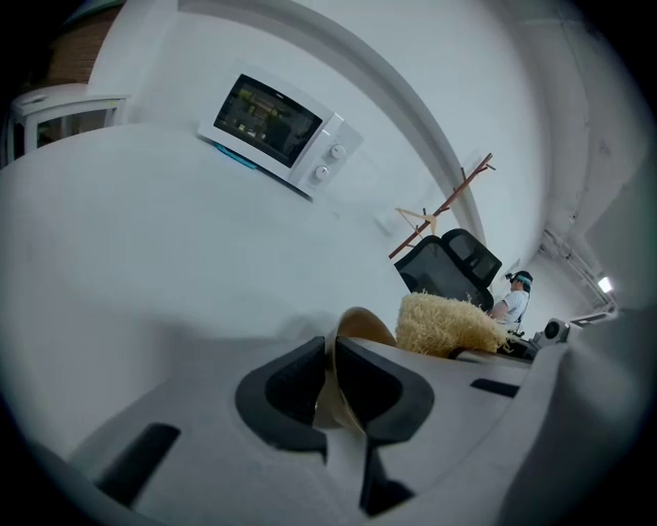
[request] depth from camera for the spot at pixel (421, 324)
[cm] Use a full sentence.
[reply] The z-distance from the camera to the spot at pixel (421, 324) is 10.3 centimeters.
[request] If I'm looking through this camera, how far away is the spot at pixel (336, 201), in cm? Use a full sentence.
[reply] Seen from the camera, the spot at pixel (336, 201) lies at a depth of 73.2 centimeters.
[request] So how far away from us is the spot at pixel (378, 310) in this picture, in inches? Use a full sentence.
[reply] In this image, the depth of the spot at pixel (378, 310) is roughly 11.2 inches.
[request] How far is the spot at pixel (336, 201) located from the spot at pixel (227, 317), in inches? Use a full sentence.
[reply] The spot at pixel (336, 201) and the spot at pixel (227, 317) sit about 28.3 inches from each other.
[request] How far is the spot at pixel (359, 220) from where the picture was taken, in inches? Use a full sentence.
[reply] The spot at pixel (359, 220) has a depth from the camera of 43.4 inches.
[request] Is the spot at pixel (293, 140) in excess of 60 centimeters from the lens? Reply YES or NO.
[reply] NO
